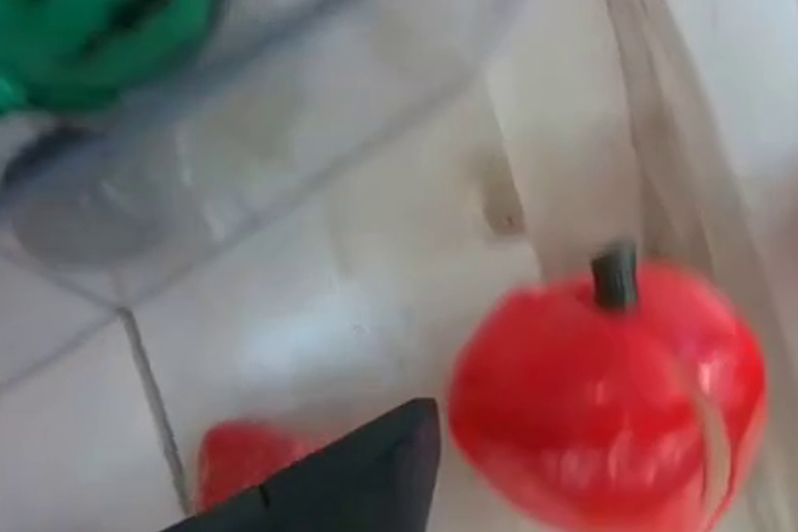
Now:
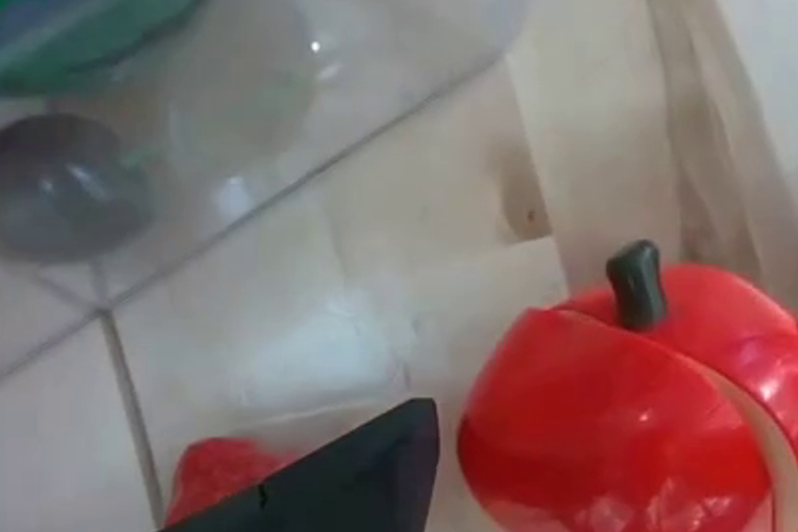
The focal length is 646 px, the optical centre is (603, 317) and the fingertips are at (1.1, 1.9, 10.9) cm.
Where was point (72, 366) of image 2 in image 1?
[96, 359]
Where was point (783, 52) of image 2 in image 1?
[734, 67]
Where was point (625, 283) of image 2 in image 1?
[605, 279]
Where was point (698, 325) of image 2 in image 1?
[657, 317]
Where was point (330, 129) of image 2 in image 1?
[328, 143]
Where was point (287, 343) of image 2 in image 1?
[291, 331]
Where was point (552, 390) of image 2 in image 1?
[537, 375]
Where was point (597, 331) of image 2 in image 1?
[572, 319]
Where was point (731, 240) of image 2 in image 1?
[686, 234]
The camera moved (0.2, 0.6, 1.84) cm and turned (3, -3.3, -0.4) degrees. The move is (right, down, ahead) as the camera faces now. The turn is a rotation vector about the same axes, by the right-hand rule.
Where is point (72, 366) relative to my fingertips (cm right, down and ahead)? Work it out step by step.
Match in image 1: (96, 359)
Lens distortion: small
Corrected for the turn = (96, 359) rotated by (-3, 3.3, 0.4) degrees = (151, 387)
Shift in x = 151 - 72 = 79 px
Pixels from centre = 151 - 603 = -452 px
Depth = (focal length * move right - pixels from centre * move ahead) / shift = (646 * 0.2 - (-452) * 1.84) / 79 = (129.2 - (-831.68)) / 79 = 960.88 / 79 = 12.2 cm
Right of the camera ~ -10.2 cm
Down from the camera ~ 0.9 cm
From the fingertips = (right, down, depth) - fingertips = (-10.2, 0.9, 12.2) - (1.1, 1.9, 10.9) = (-11.3, -1.0, 1.3) cm
Would closing now pinch that exact spot? no
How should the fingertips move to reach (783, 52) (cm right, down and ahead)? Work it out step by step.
Match in image 1: (734, 67)
Lens distortion: small
Corrected for the turn = (734, 67) rotated by (-3, 3.3, 0.4) degrees = (772, 103)
Shift in y = 103 - 52 = 51 px
Pixels from centre = 103 - 317 = -214 px
Depth = (focal length * move down - pixels from centre * move ahead) / shift = (646 * 0.6 - (-214) * 1.84) / 51 = (387.6 - (-393.76)) / 51 = 781.36 / 51 = 15.3 cm
Right of the camera = (x - centre x) * depth / focal length = (783 - 603) * 15.3 / 646 = 4.3 cm
Down from the camera = (y - centre y) * depth / focal length = (52 - 317) * 15.3 / 646 = -6.3 cm
From the fingertips = (right, down, depth) - fingertips = (4.3, -6.3, 15.3) - (1.1, 1.9, 10.9) = (3.2, -8.2, 4.4) cm
Would closing now pinch that exact spot? no
